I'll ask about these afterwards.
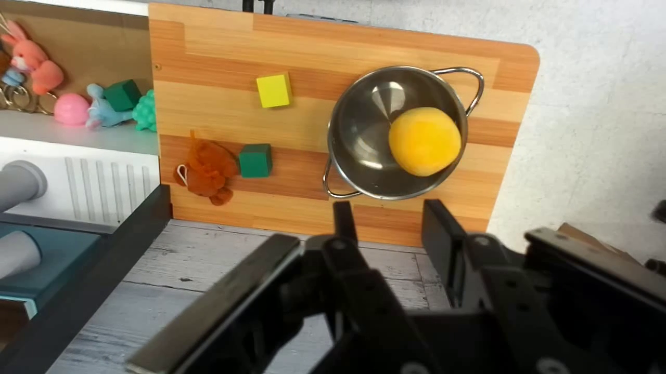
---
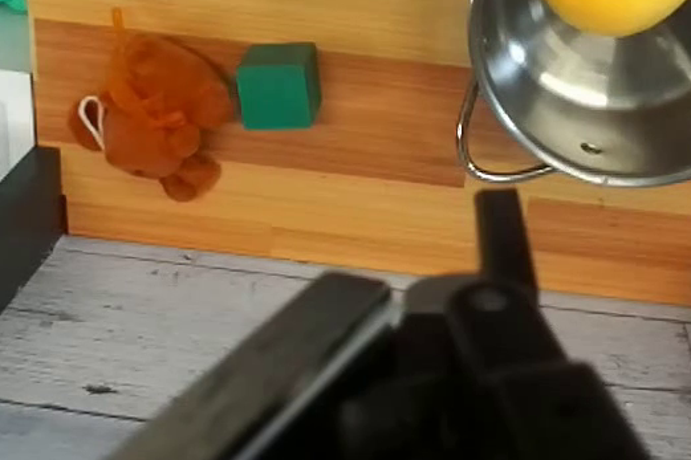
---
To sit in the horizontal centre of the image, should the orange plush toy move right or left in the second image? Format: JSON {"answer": "right"}
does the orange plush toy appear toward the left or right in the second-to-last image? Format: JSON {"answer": "left"}
